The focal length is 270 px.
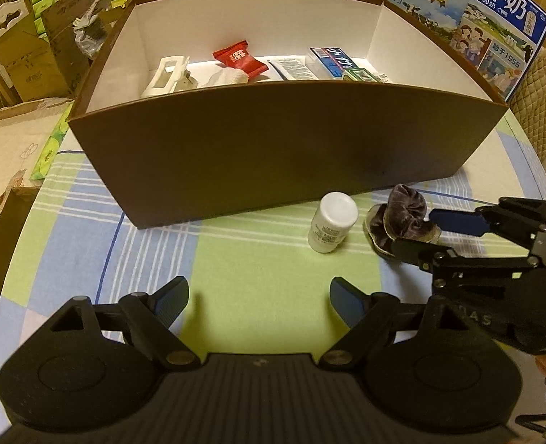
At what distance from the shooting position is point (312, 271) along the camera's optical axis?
0.659ft

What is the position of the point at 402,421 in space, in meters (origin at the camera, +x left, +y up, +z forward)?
(-0.027, -0.041, 0.039)

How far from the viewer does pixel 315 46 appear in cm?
33.0

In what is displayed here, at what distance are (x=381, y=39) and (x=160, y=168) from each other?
14.53 inches

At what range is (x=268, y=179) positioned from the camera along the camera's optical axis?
183 mm

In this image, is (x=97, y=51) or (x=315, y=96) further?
(x=97, y=51)

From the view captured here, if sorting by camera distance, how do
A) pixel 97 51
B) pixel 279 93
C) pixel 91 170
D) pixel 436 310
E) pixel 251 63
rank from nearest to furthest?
pixel 436 310 → pixel 279 93 → pixel 91 170 → pixel 251 63 → pixel 97 51

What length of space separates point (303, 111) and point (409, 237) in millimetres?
128

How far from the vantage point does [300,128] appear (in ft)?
0.477

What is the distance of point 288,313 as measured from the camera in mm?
184

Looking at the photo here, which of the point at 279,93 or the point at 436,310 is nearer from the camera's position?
the point at 436,310

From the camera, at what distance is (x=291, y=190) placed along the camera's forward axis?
0.206 m

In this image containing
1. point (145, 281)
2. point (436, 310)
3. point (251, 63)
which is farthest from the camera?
point (251, 63)

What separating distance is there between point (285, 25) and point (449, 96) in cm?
25.4

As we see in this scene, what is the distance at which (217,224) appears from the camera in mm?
212

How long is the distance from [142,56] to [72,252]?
251mm

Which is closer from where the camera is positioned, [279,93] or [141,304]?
[141,304]

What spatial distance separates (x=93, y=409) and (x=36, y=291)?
0.692ft

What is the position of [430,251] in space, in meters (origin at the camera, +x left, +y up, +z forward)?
(-0.103, -0.020, 0.153)

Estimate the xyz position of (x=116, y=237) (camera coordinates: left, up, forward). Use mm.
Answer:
(130, -13, 196)

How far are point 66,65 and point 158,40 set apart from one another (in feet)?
2.586

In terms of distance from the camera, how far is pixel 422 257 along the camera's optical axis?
6.27 inches

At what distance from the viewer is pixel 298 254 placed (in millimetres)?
206
